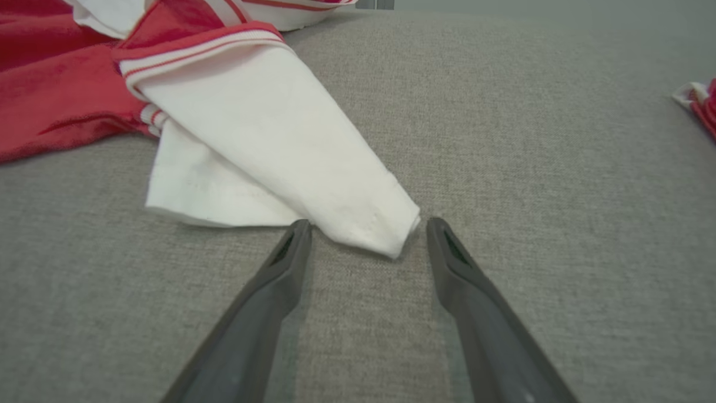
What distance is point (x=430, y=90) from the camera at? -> From the viewpoint of this photo, point (x=430, y=90) is 170 millimetres away.
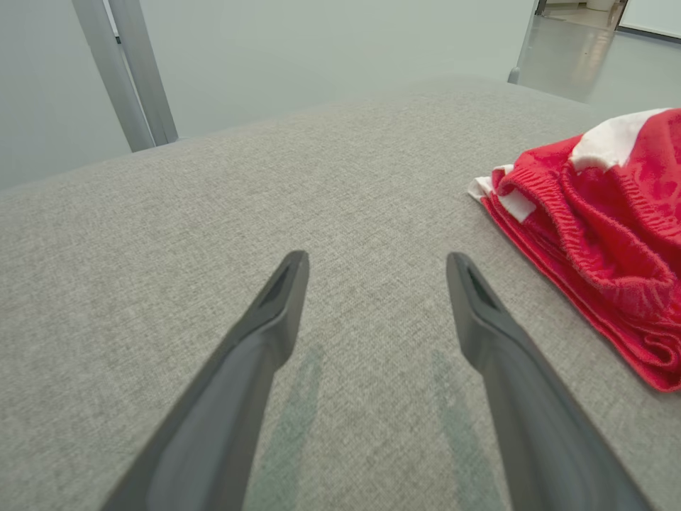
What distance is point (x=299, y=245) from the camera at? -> From the viewpoint of this photo, point (x=299, y=245) is 174 millimetres away.
